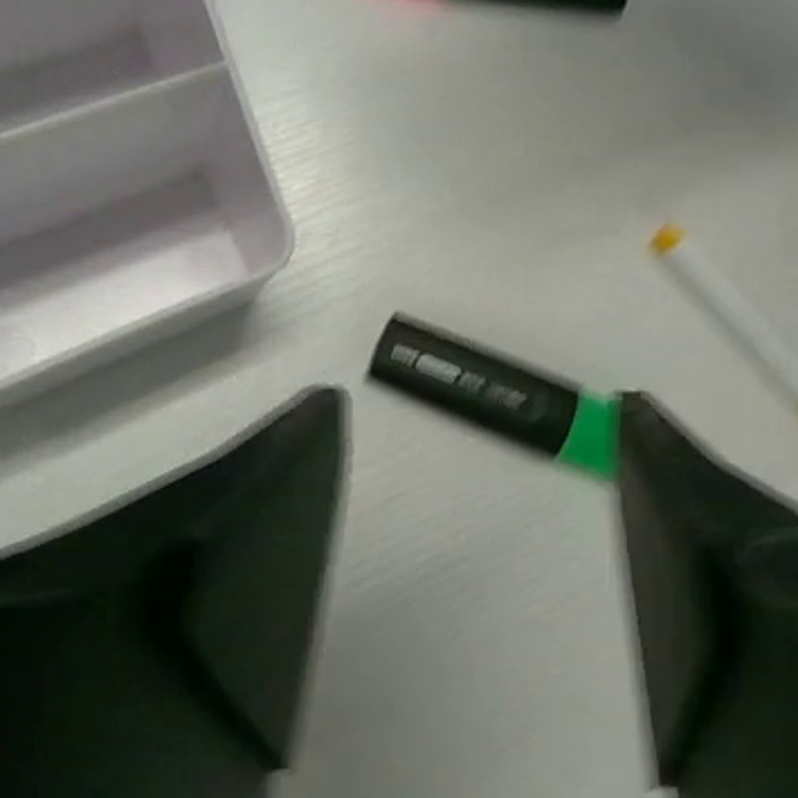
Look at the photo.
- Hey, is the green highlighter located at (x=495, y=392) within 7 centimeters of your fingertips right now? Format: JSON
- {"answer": false}
